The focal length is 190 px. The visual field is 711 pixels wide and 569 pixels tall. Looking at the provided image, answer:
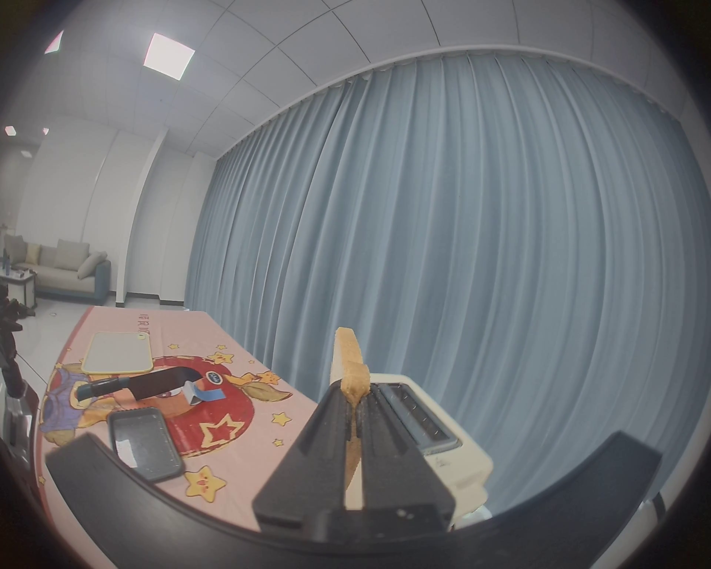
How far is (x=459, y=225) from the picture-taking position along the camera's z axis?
28.53 inches

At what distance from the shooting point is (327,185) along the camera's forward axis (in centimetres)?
114.5

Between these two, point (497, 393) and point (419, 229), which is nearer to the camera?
point (497, 393)

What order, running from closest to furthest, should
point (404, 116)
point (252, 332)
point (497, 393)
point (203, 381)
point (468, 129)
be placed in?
point (203, 381)
point (497, 393)
point (468, 129)
point (404, 116)
point (252, 332)

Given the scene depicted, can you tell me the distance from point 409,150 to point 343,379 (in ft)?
3.654

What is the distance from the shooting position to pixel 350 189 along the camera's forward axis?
3.502ft

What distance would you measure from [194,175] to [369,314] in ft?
13.395

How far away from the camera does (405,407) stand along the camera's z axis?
0.218 metres

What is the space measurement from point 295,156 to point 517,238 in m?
1.638

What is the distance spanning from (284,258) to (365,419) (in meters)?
1.264

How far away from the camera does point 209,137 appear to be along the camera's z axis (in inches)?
85.40

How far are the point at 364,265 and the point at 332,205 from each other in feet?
1.396

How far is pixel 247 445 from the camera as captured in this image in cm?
23.6

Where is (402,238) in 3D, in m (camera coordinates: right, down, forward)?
(0.215, -0.206, 0.850)

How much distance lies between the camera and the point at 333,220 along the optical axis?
1075mm

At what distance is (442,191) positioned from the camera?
75.5 centimetres

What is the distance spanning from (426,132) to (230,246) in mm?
2024

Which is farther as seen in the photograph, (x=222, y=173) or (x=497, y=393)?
(x=222, y=173)

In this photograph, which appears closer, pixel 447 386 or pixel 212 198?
pixel 447 386

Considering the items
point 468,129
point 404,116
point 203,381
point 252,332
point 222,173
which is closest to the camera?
point 203,381

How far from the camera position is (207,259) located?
7.241ft

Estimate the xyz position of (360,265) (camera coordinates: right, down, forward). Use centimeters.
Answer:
(2.6, -9.0, 94.9)

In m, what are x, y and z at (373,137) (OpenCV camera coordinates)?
(0.108, -0.862, 0.964)
